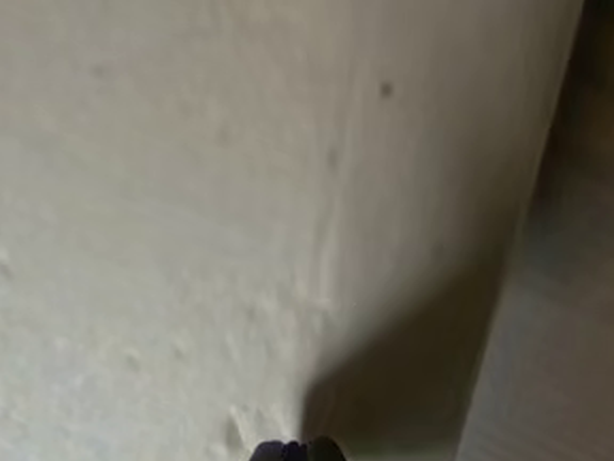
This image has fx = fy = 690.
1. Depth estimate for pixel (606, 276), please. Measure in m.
0.190 m
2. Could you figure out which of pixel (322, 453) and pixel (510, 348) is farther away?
pixel (510, 348)
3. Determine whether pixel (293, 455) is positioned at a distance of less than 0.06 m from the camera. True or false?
false
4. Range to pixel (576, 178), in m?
0.184 m
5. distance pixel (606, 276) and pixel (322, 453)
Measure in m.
0.132 m
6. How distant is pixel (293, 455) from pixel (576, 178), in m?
0.129 m
